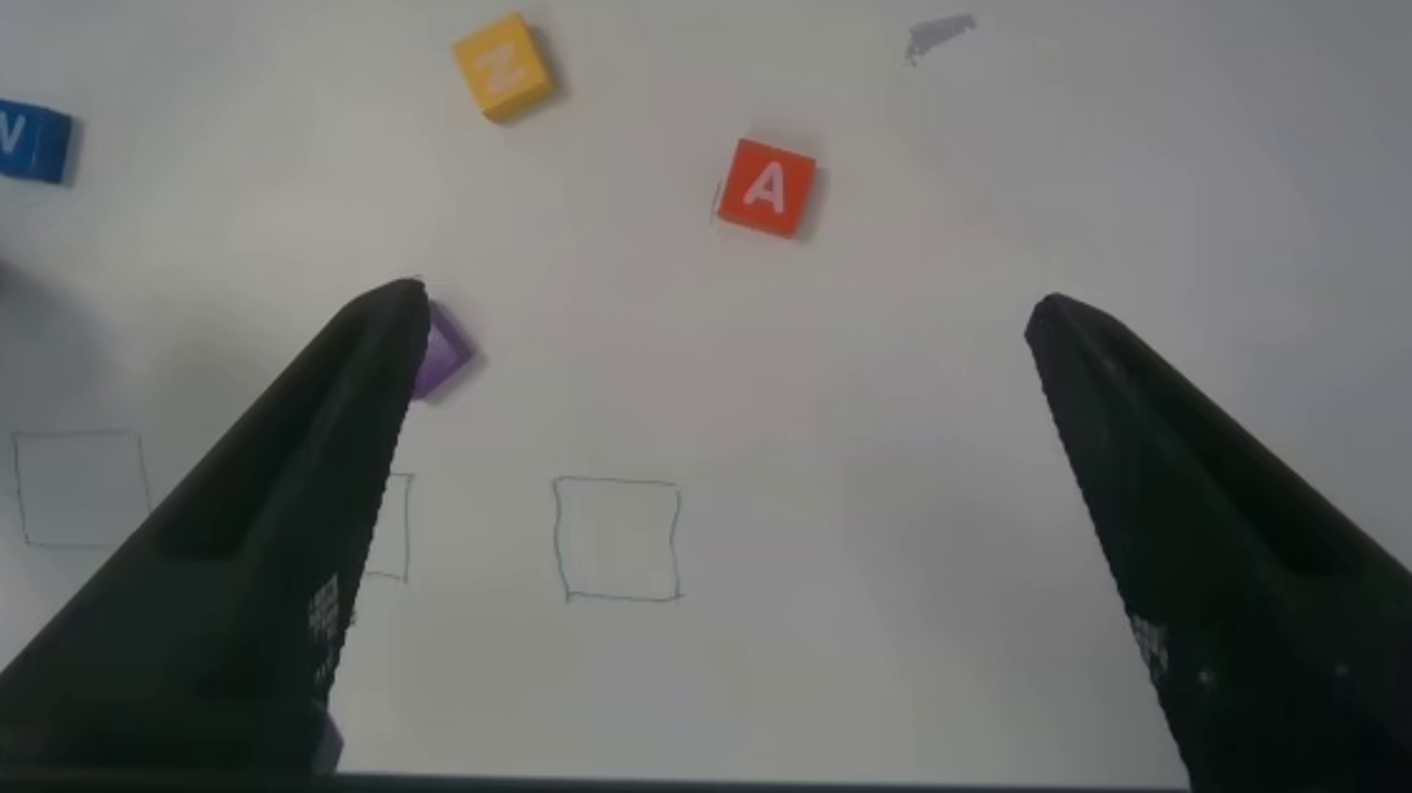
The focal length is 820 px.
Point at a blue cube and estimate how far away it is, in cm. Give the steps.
Pixel: (18, 139)
Opposite edges: (13, 177), (27, 103)
Span in the image = √((27 - 13)² + (177 - 103)²) = 75 px
True span ≈ 3.0 cm
Depth = focal length · true span / span in the image = 820 · 3.0 / 75 = 32.8 cm
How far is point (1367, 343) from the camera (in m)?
0.31
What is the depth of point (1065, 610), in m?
0.32
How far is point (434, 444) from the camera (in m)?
0.33
